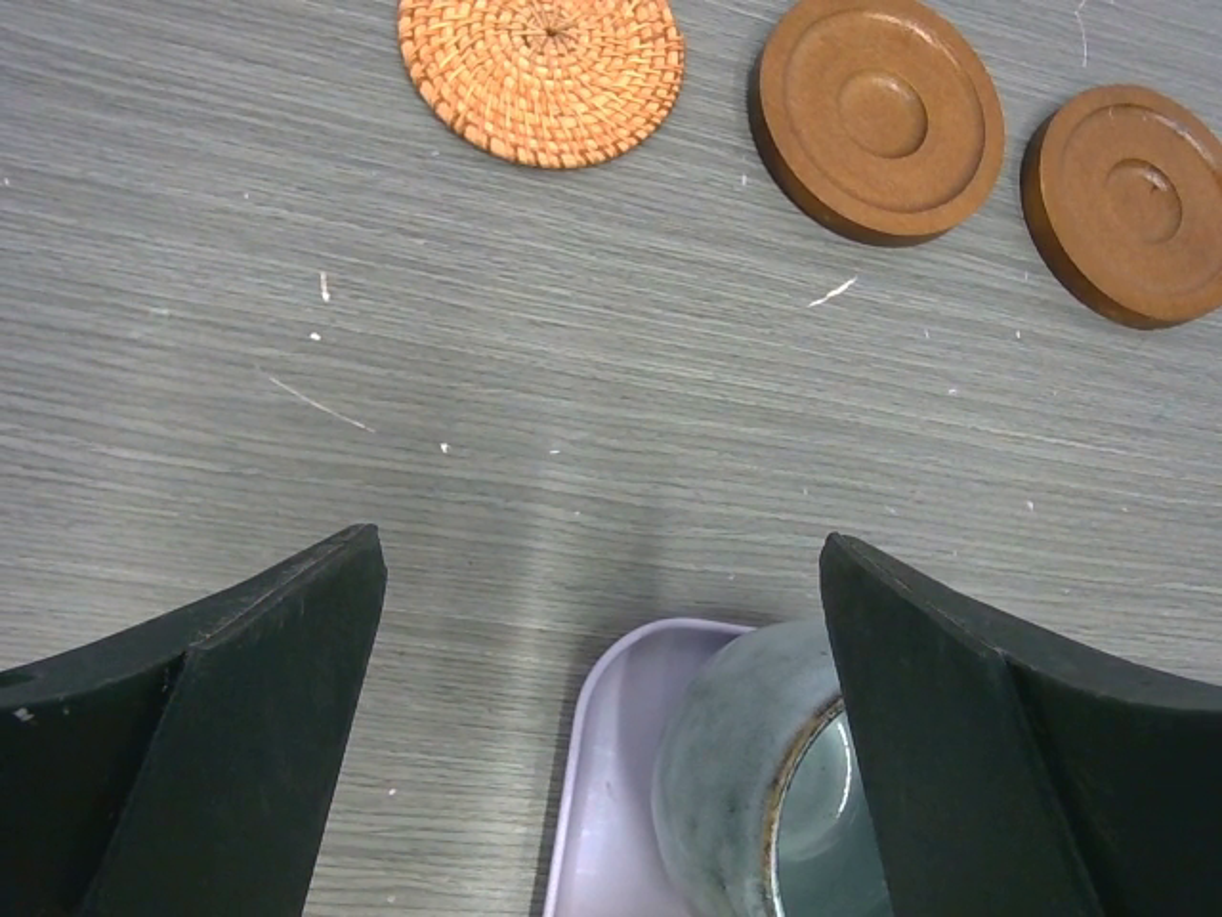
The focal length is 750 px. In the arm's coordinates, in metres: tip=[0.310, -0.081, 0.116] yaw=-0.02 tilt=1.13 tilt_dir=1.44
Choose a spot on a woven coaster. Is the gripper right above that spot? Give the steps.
Woven coaster: pixel (554, 85)
Where the gripper would land: (533, 583)
Offset right in the image ≈ 0.000 m
Offset up in the image ≈ 0.180 m
Image right, in the arm's axes = (cos(yaw), sin(yaw)) = (cos(-0.02), sin(-0.02)) = (1.000, -0.020)
Image up, in the arm's axes = (-sin(yaw), cos(yaw)) = (0.020, 1.000)
Move = offset right × image right + offset up × image up = 0.000 × (1.000, -0.020) + 0.180 × (0.020, 1.000) = (0.004, 0.180) m
Target = tip + move = (0.310, -0.081) + (0.004, 0.180) = (0.314, 0.099) m
Distance to move = √(0.004² + 0.180²) = 0.180 m
Lined up (within 0.02 m)? 0.180 ≥ 0.02, so no
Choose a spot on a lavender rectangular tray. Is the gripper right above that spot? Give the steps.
Lavender rectangular tray: pixel (608, 874)
Where the gripper would land: (533, 583)
Offset right in the image ≈ 0.025 m
Offset up in the image ≈ -0.089 m
Image right, in the arm's axes = (cos(yaw), sin(yaw)) = (cos(-0.02), sin(-0.02)) = (1.000, -0.020)
Image up, in the arm's axes = (-sin(yaw), cos(yaw)) = (0.020, 1.000)
Move = offset right × image right + offset up × image up = 0.025 × (1.000, -0.020) + (-0.089) × (0.020, 1.000) = (0.023, -0.089) m
Target = tip + move = (0.310, -0.081) + (0.023, -0.089) = (0.333, -0.170) m
Distance to move = √(0.023² + (-0.089)²) = 0.092 m
Lined up (within 0.02 m)? 0.092 ≥ 0.02, so no
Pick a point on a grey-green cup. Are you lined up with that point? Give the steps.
Grey-green cup: pixel (760, 816)
Where the gripper would land: (533, 583)
Offset right in the image ≈ 0.039 m
Offset up in the image ≈ -0.055 m
Image right, in the arm's axes = (cos(yaw), sin(yaw)) = (cos(-0.02), sin(-0.02)) = (1.000, -0.020)
Image up, in the arm's axes = (-sin(yaw), cos(yaw)) = (0.020, 1.000)
Move = offset right × image right + offset up × image up = 0.039 × (1.000, -0.020) + (-0.055) × (0.020, 1.000) = (0.038, -0.056) m
Target = tip + move = (0.310, -0.081) + (0.038, -0.056) = (0.348, -0.137) m
Distance to move = √(0.038² + (-0.056)²) = 0.068 m
Lined up (within 0.02 m)? 0.068 ≥ 0.02, so no
